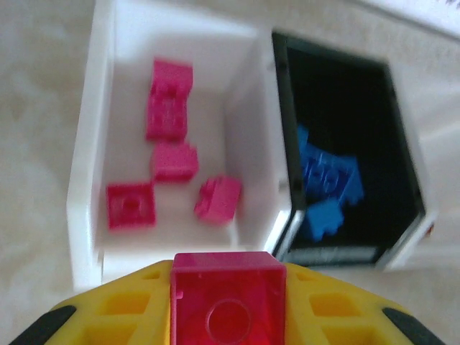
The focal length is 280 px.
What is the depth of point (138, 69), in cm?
23.0
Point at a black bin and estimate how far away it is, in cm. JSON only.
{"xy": [402, 165], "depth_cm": 22.5}
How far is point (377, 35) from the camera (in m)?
0.401
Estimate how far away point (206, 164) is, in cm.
24.5
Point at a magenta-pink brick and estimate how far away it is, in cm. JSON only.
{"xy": [226, 298], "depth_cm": 7.2}
